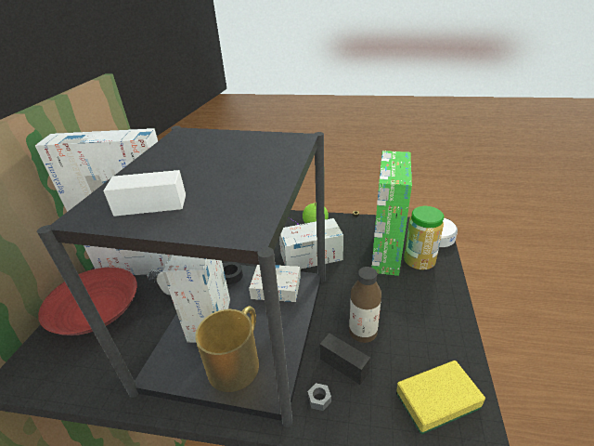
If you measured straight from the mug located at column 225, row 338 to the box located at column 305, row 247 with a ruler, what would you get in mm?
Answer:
260 millimeters
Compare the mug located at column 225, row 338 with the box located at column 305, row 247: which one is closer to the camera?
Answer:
the mug
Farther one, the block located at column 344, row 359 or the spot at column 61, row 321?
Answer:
the spot at column 61, row 321
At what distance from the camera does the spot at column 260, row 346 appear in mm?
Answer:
653 millimeters
